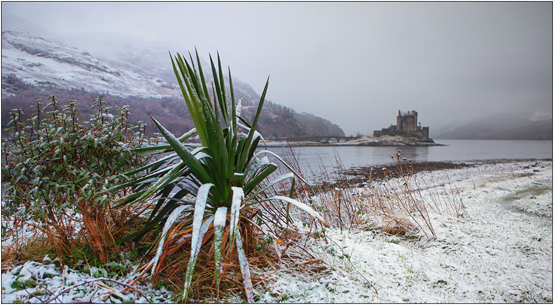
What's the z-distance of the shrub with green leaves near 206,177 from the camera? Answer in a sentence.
The picture puts the shrub with green leaves near 206,177 at a depth of 1.58 metres.
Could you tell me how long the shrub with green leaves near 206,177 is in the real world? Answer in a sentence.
From one end to the other, the shrub with green leaves near 206,177 is roughly 1.30 metres.
